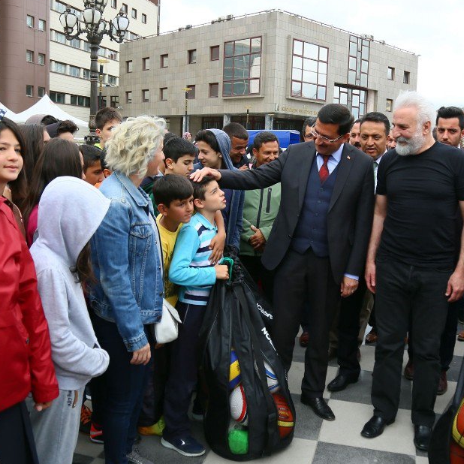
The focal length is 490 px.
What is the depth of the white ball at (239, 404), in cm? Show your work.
Endpoints: (238, 385), (241, 423)
True size: about 21.6 cm
Size in pixels = sqrt((241 - 238)^2 + (423 - 385)^2) = 38 px
Depth = focal length * true size / size in pixels = 490 * 21.6 / 38 = 278.5 cm
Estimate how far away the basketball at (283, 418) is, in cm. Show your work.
Endpoints: (278, 393), (285, 438)
True size: about 26.2 cm
Size in pixels = sqrt((285 - 278)^2 + (438 - 393)^2) = 46 px
Depth = focal length * true size / size in pixels = 490 * 26.2 / 46 = 279.1 cm
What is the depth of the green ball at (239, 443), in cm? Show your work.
Endpoints: (238, 428), (238, 455)
True size: about 14.7 cm
Size in pixels = 455 - 428 = 27 px
Depth = focal length * true size / size in pixels = 490 * 14.7 / 27 = 266.8 cm
